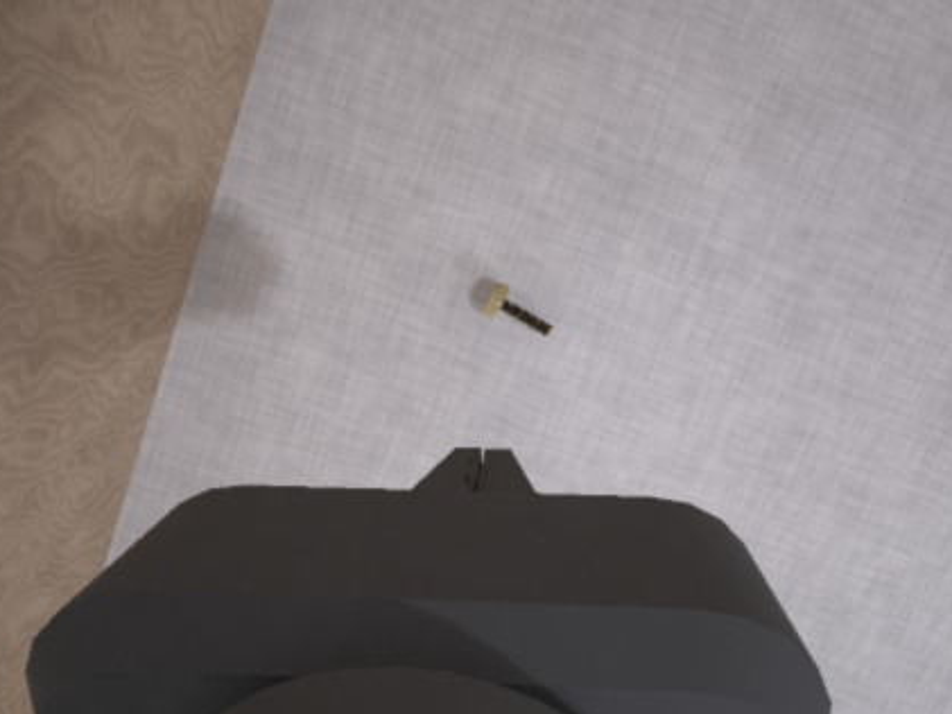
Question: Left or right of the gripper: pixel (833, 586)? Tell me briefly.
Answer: From what I can see, right.

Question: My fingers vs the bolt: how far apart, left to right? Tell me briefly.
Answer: 0.2 cm to the right, more or less.

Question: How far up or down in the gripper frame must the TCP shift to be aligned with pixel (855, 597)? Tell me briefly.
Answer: Offset is 17.4 cm down.

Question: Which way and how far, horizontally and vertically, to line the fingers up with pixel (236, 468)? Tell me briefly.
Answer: The move is 15.4 cm to the left and 8.7 cm down.

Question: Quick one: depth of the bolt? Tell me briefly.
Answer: About 31.3 cm.

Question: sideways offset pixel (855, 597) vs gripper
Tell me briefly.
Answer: It's 21.5 cm to the right.

